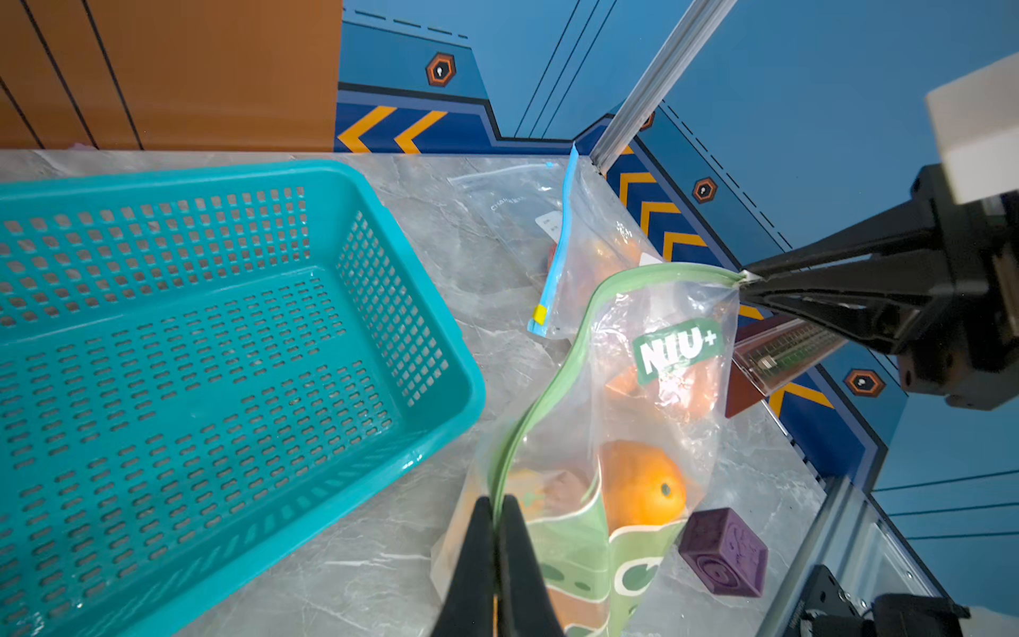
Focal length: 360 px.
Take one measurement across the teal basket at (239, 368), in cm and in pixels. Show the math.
Real size ~ 26.9 cm
Opposite edges: (237, 166), (243, 583)
Size in the image = sqrt((243 - 237)**2 + (583 - 166)**2) = 417 px
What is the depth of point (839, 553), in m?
0.512
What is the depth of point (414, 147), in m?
0.576
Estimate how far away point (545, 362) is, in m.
0.458
